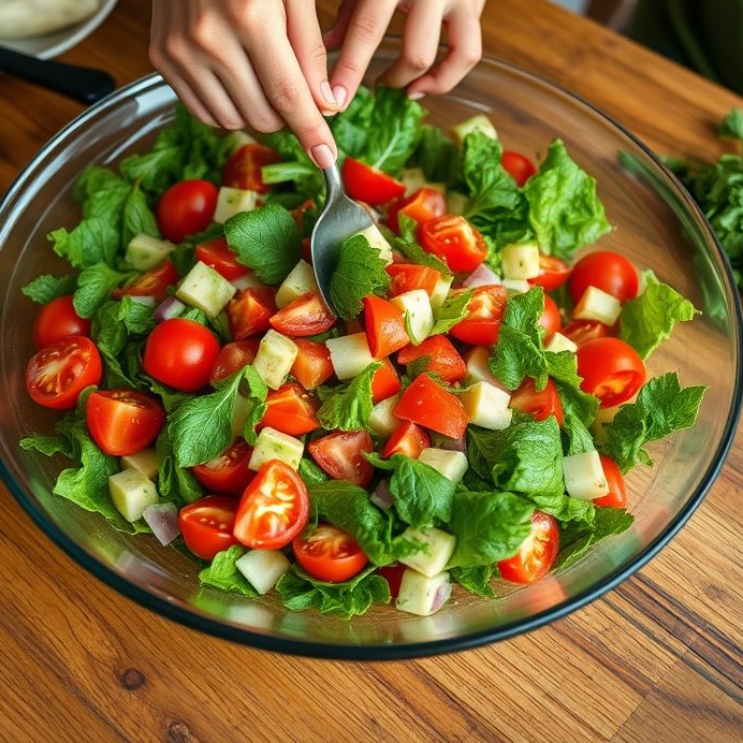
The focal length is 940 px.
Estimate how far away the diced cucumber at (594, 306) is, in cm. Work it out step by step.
Edges: (578, 301), (616, 320)
Real span ≈ 2.3 cm
Apparent span = √((616 - 578)² + (320 - 301)²) = 42 px
Depth = focal length × real span / apparent span = 940 × 2.3 / 42 = 51.5 cm
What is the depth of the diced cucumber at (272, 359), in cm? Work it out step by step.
Edges: (287, 337), (264, 383)
Real span ≈ 2.4 cm
Apparent span = √((287 - 264)² + (383 - 337)²) = 51 px
Depth = focal length × real span / apparent span = 940 × 2.4 / 51 = 44.2 cm
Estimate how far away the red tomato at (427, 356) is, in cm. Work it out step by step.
Edges: (396, 357), (466, 371)
Real span ≈ 3.4 cm
Apparent span = √((466 - 396)² + (371 - 357)²) = 71 px
Depth = focal length × real span / apparent span = 940 × 3.4 / 71 = 45.0 cm
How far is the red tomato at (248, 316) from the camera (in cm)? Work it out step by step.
Edges: (248, 287), (248, 337)
Real span ≈ 2.5 cm
Apparent span = 337 - 287 = 50 px
Depth = focal length × real span / apparent span = 940 × 2.5 / 50 = 47.0 cm
